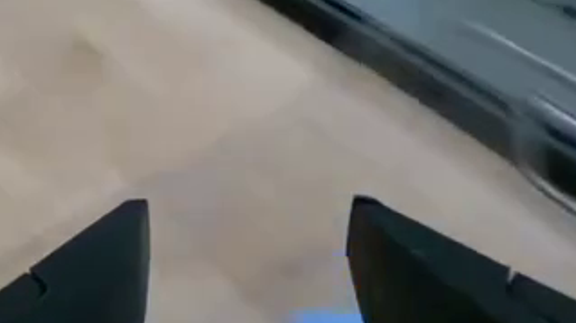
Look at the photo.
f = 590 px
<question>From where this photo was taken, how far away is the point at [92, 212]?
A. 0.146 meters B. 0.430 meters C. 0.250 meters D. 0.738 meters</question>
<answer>C</answer>
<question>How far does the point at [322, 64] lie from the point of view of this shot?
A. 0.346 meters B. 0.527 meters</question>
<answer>A</answer>
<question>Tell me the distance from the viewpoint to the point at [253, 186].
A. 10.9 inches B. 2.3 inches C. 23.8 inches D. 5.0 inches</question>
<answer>A</answer>
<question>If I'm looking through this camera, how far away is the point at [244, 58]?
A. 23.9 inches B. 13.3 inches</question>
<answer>B</answer>
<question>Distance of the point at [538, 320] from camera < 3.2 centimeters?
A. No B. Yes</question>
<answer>A</answer>
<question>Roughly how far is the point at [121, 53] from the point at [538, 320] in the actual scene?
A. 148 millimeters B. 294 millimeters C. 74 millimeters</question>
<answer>B</answer>
